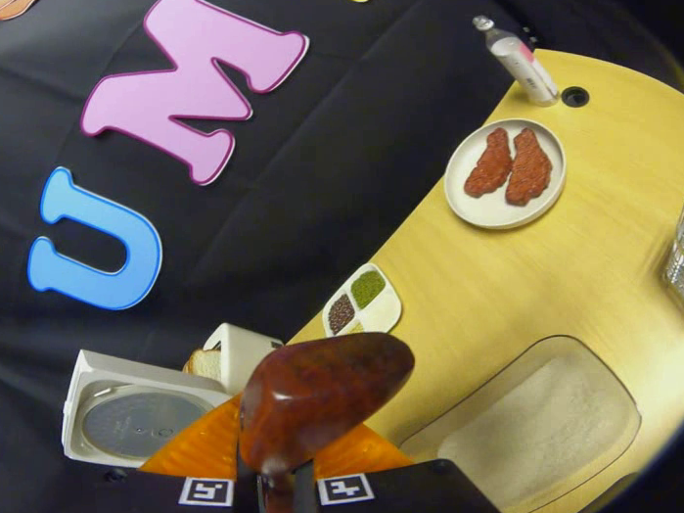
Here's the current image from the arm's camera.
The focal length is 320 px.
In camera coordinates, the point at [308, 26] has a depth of 42.1 centimetres.
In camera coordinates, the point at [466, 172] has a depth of 48.9 centimetres.
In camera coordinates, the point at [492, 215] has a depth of 42.3 centimetres.
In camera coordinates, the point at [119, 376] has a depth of 23.4 centimetres.
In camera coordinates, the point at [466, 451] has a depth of 27.6 centimetres.
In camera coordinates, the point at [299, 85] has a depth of 48.1 centimetres.
